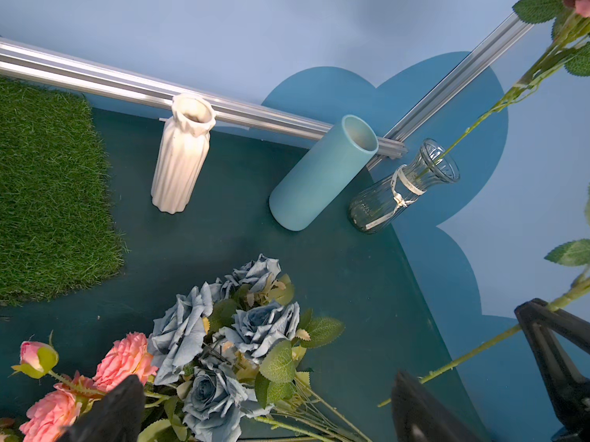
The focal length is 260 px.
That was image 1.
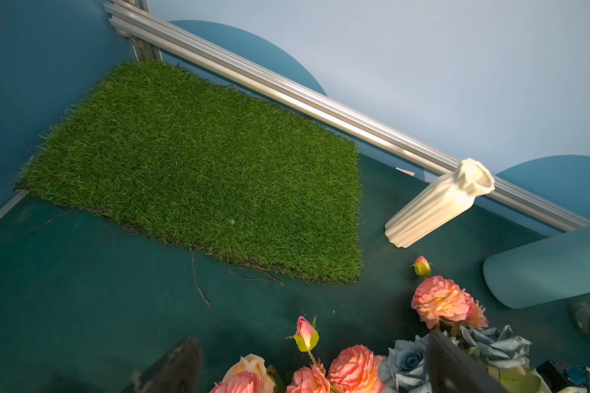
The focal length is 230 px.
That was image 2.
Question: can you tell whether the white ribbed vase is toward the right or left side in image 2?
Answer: Right.

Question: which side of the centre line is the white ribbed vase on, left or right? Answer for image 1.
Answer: Left.

